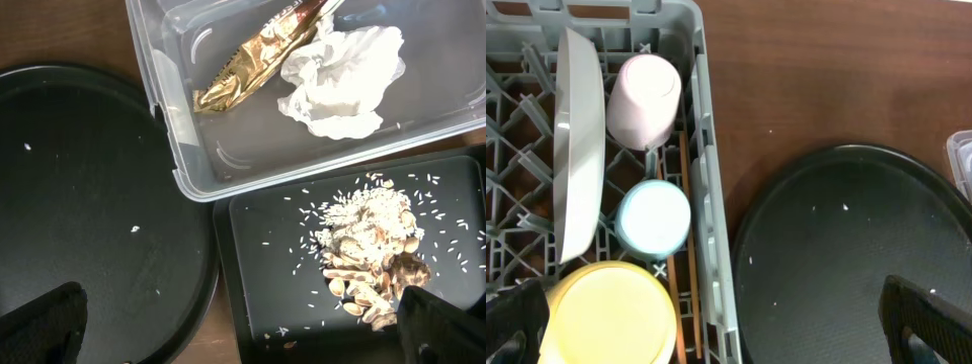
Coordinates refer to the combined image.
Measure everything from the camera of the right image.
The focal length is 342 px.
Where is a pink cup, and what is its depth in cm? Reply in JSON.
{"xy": [645, 97], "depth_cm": 30.4}
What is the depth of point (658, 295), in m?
0.27
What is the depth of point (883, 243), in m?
0.43
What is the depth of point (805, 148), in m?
0.44
